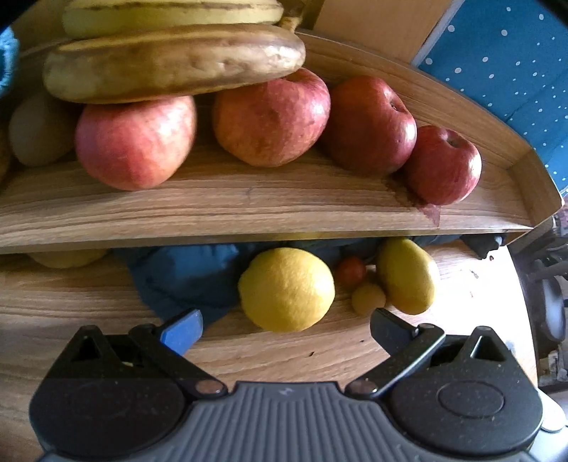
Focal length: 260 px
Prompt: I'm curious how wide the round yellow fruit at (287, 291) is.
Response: 5.9 cm

